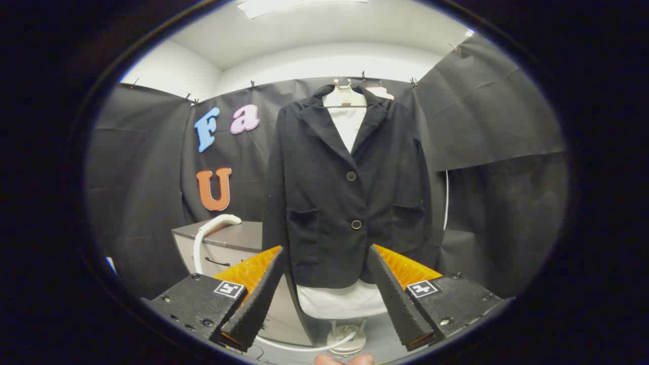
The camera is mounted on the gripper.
measured depth of the surface at [304, 66] ... 889 mm
closest to lens, the surface at [343, 292] or the surface at [432, 265] ... The surface at [343, 292]
Euclidean the surface at [343, 292]–the surface at [368, 117] ... 550 mm
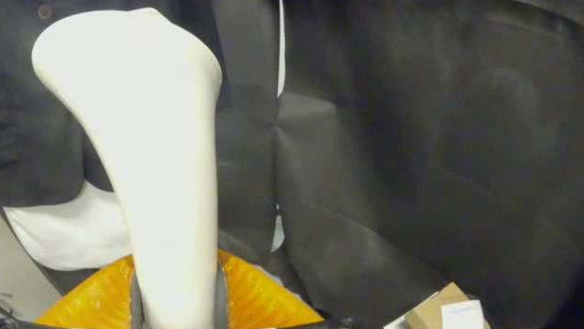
measured depth of the surface at [63, 200] ... 363 mm
closest to lens, the surface at [92, 179] or the surface at [296, 166] ... The surface at [92, 179]
Euclidean the surface at [254, 188]–the surface at [63, 200] ... 873 mm
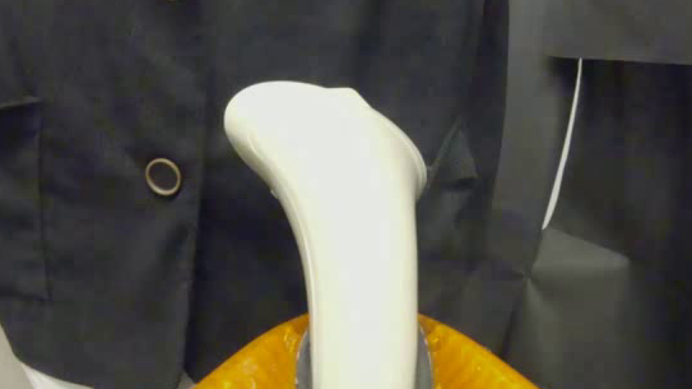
measured depth of the surface at [37, 268] ... 217 mm
closest to lens, the surface at [439, 161] or the surface at [514, 54] ... The surface at [439, 161]
Euclidean the surface at [190, 223]–the surface at [439, 161] ... 155 mm
